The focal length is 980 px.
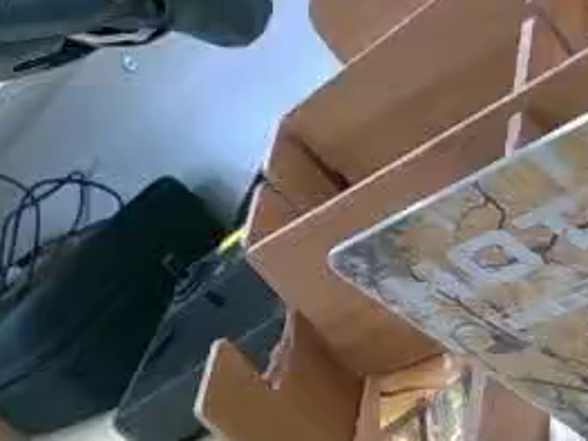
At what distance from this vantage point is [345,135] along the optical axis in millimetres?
263

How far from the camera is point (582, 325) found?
0.11 m

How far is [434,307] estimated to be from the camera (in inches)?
4.43

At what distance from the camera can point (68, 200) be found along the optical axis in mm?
817

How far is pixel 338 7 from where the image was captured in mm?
280

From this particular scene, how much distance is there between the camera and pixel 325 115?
263 mm

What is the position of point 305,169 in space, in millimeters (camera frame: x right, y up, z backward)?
(4, 14, -269)

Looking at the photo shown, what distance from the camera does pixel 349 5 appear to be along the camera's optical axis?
0.28 meters

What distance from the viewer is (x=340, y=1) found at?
0.911 feet

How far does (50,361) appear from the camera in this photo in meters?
0.68

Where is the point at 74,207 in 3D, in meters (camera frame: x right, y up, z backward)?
(-0.178, 0.009, -0.816)

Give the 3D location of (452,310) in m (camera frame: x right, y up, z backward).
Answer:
(0.019, -0.011, -0.112)
